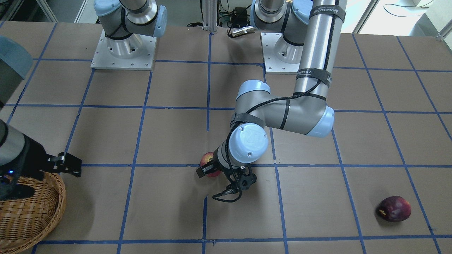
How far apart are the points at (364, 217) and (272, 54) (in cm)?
74.4
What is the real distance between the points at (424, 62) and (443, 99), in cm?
21.3
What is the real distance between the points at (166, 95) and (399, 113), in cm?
94.6
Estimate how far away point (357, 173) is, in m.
0.865
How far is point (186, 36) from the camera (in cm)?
116.5
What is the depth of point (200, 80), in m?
1.036
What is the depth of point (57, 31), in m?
1.145
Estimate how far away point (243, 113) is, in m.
0.537
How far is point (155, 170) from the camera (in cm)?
83.6
